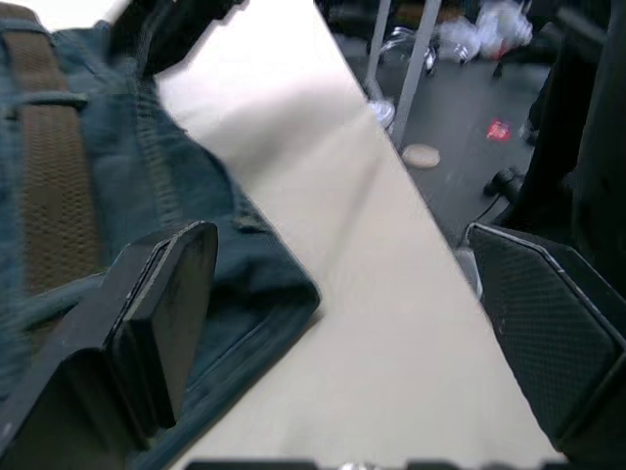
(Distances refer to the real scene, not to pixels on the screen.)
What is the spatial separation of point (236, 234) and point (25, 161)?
5.80 inches

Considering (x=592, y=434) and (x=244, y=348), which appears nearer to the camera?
(x=592, y=434)

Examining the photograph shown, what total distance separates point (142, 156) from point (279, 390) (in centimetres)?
17.7

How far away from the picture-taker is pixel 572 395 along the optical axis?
6.4cm

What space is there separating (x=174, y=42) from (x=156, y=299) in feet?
0.813

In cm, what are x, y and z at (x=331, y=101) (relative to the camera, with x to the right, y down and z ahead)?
(2.2, -12.8, 37.2)

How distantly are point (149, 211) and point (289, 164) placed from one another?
11.4 centimetres

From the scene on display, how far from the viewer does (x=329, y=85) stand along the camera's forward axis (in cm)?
39.6

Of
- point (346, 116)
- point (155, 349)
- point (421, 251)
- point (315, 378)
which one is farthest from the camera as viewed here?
point (346, 116)

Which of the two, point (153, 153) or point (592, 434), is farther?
point (153, 153)

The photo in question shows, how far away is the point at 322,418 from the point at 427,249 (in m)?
0.124

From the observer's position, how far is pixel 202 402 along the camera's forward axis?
16.7 centimetres

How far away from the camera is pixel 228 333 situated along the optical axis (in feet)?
0.622

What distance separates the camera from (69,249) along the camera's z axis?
19.9 cm

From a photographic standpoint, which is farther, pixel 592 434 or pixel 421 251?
pixel 421 251

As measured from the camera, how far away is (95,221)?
21.4 centimetres

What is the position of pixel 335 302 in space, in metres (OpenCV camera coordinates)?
(0.014, 0.037, 0.209)

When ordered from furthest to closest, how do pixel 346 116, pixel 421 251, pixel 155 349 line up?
pixel 346 116
pixel 421 251
pixel 155 349

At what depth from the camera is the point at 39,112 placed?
0.280 metres

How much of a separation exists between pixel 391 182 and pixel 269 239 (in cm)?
11.6

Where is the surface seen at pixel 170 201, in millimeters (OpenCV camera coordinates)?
(-83, -20, 233)

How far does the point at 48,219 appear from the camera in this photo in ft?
0.695

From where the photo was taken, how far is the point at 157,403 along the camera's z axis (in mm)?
67
